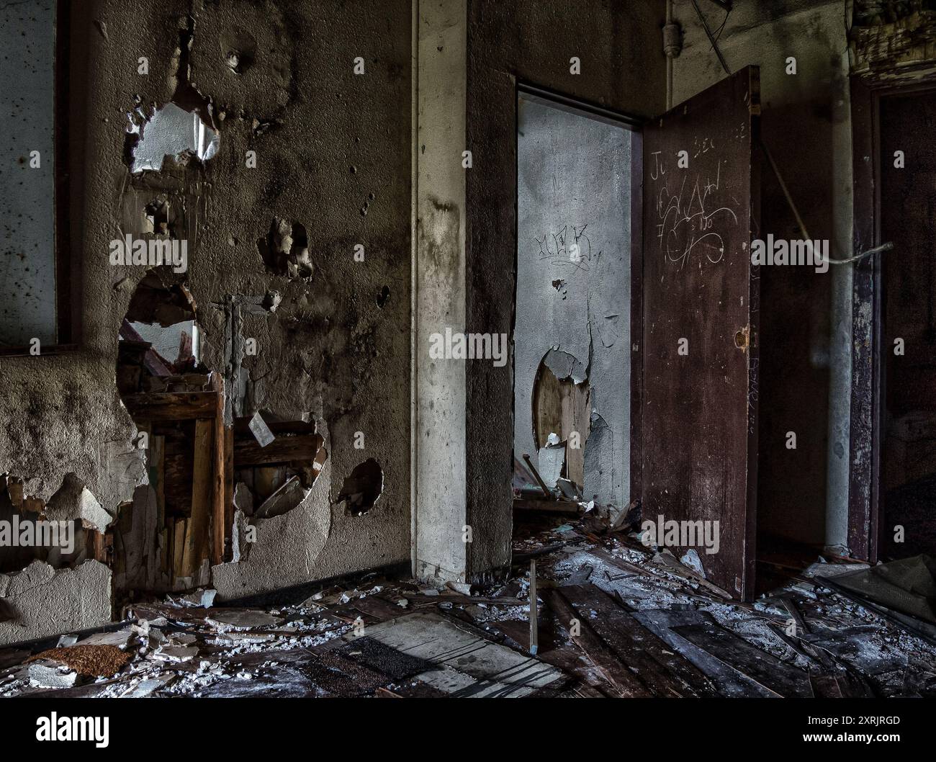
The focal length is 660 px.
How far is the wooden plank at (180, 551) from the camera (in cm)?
273.4
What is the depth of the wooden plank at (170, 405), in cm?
269.1
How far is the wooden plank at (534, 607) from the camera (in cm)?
255.7
